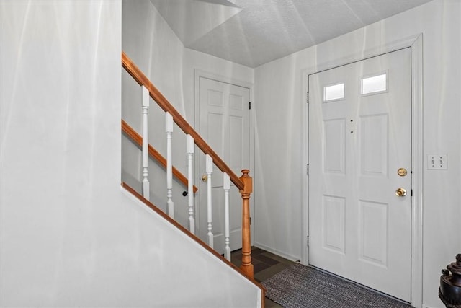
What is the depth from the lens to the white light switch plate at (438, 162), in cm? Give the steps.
Opposite edges: (427, 162), (447, 162)
Actual size parallel to the image plane ~ 14.8 cm
Size in the image = 447 - 427 = 20 px
Focal length ~ 260 px
Depth = focal length * actual size / size in the image = 260 * 14.8 / 20 = 192.4 cm
